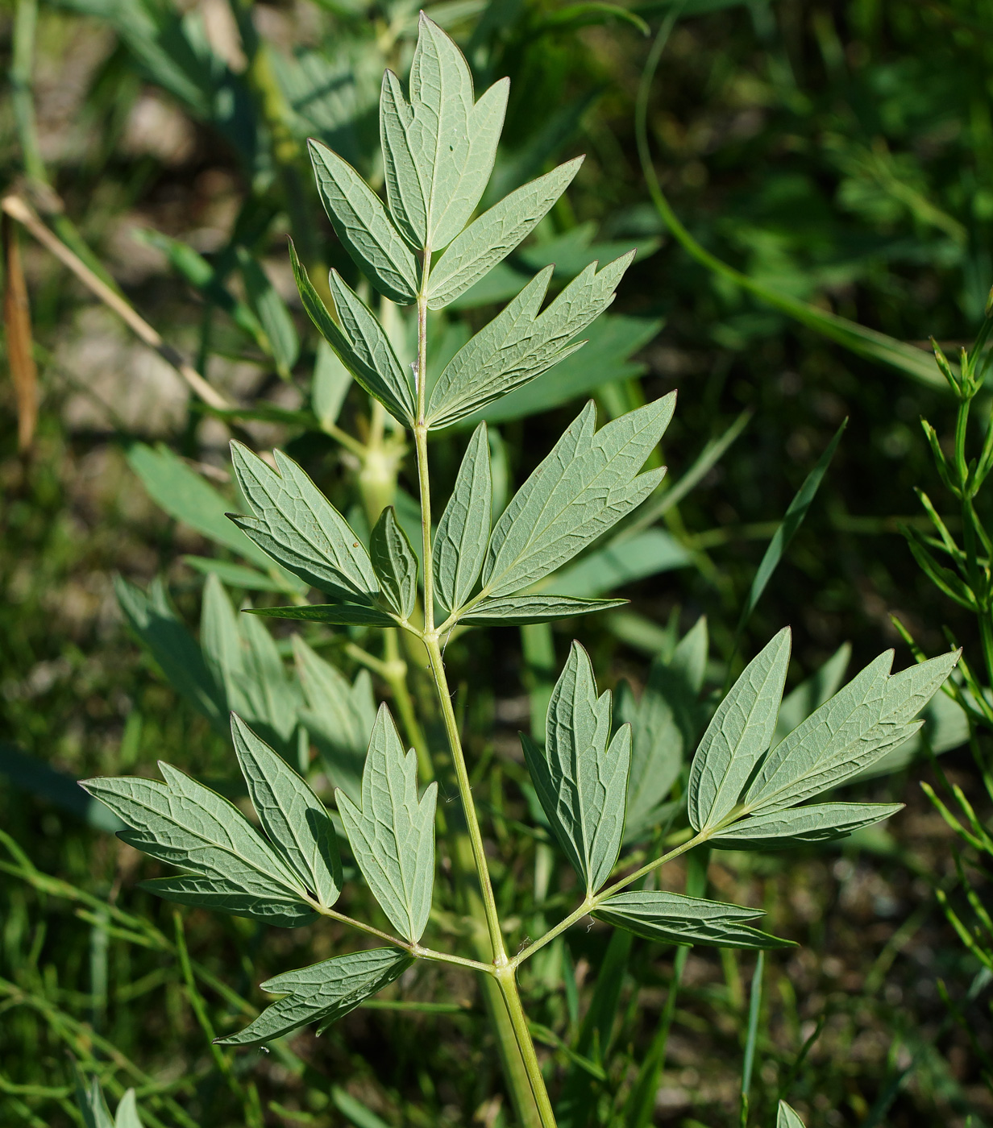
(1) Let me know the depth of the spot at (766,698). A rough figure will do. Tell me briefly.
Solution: 24 cm.
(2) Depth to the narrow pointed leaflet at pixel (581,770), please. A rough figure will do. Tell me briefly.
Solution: The depth is 24 cm.
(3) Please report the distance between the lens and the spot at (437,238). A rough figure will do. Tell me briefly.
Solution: That's 25 cm.
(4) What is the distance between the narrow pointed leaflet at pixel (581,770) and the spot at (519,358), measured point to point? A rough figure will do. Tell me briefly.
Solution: It's about 7 cm.
